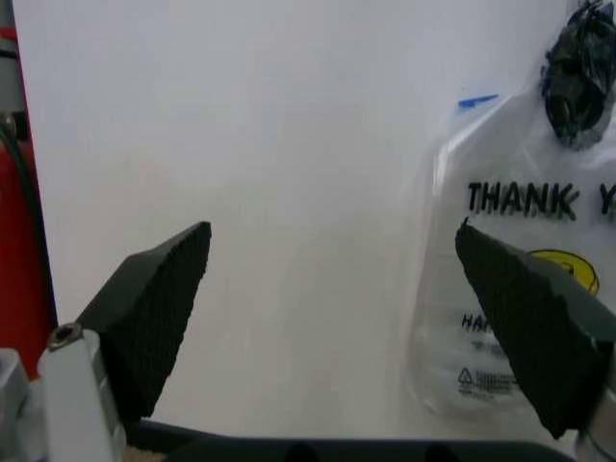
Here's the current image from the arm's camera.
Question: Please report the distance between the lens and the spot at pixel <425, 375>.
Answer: approximately 472 mm

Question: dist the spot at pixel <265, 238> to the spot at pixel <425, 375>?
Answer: approximately 293 mm

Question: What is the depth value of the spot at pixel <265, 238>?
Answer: approximately 498 mm

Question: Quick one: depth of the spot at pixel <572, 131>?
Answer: approximately 391 mm

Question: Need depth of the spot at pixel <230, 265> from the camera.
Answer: approximately 514 mm

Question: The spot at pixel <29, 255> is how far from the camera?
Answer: approximately 556 mm

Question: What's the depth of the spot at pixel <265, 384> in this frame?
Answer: approximately 555 mm

